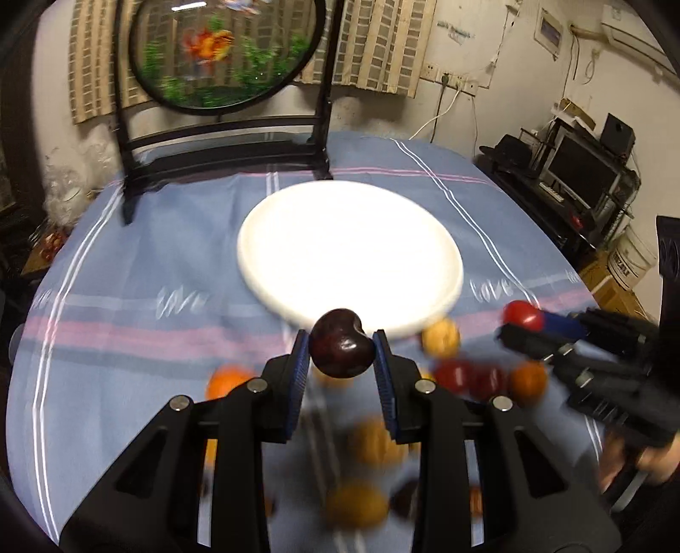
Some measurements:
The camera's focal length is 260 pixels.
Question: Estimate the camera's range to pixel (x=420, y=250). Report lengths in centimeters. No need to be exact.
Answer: It's 33 cm away.

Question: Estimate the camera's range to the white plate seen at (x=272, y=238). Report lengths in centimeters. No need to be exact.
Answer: It's 30 cm away.

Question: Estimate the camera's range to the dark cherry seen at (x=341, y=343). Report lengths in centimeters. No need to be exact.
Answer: It's 11 cm away.

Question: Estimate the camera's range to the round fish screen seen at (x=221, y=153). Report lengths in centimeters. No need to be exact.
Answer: It's 37 cm away.

